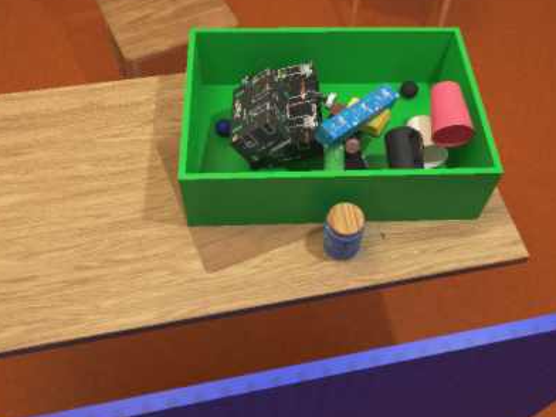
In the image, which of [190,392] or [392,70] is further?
[392,70]

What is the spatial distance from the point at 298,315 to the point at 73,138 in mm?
1045

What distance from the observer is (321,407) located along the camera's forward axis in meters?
0.867

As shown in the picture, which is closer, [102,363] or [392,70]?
[392,70]

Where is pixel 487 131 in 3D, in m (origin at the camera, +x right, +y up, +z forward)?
(0.410, 0.151, 1.154)

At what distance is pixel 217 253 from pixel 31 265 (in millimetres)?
354

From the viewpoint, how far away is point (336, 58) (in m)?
1.368

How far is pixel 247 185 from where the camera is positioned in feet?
3.638

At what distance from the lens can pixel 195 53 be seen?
1.278 meters

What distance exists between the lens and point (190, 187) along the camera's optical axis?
1.111 meters

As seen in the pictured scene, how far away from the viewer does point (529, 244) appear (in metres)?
2.235

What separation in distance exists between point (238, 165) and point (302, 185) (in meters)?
0.239

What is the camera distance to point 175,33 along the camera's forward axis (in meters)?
2.151

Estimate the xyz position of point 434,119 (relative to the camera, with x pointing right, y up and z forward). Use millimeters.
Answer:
(318, 179, 1197)

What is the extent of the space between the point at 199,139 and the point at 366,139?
377 millimetres

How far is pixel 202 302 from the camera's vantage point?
114.7cm

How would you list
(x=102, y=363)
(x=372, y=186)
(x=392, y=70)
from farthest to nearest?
(x=102, y=363) → (x=392, y=70) → (x=372, y=186)
